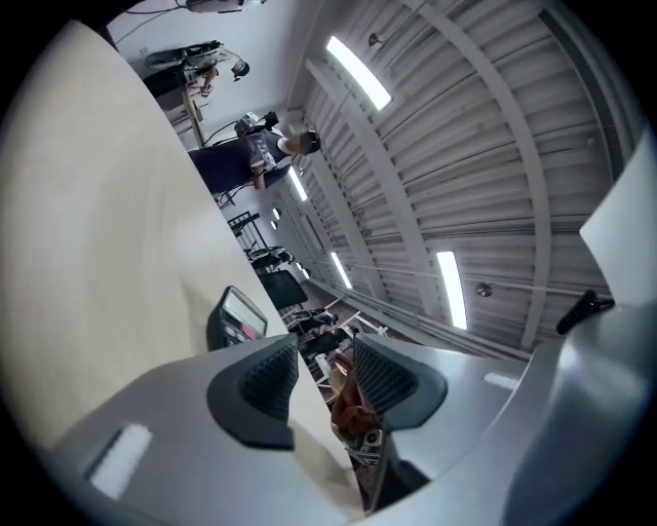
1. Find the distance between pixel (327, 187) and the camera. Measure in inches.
~138.0 in
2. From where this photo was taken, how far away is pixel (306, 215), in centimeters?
~468.9 cm
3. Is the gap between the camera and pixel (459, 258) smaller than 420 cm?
yes
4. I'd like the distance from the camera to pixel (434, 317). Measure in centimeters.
~271.5 cm
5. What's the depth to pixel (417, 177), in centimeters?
~188.9 cm
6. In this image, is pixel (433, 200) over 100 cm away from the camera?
yes
